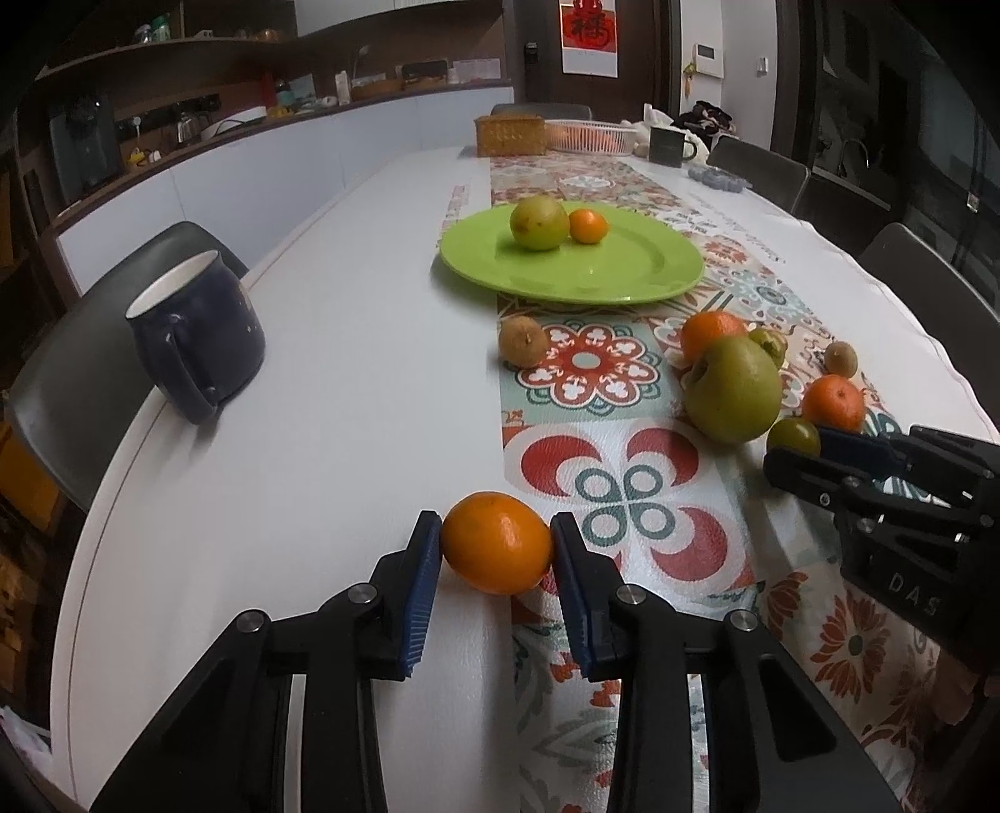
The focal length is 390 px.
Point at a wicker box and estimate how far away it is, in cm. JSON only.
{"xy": [508, 134], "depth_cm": 68.0}
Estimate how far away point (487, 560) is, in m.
0.10
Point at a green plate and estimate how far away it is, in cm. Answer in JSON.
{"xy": [644, 261], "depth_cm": 28.8}
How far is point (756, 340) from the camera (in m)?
0.18
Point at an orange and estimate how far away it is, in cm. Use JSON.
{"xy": [494, 540], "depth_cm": 10.3}
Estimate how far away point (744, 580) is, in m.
0.12
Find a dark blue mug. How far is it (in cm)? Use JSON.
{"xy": [195, 328], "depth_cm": 17.0}
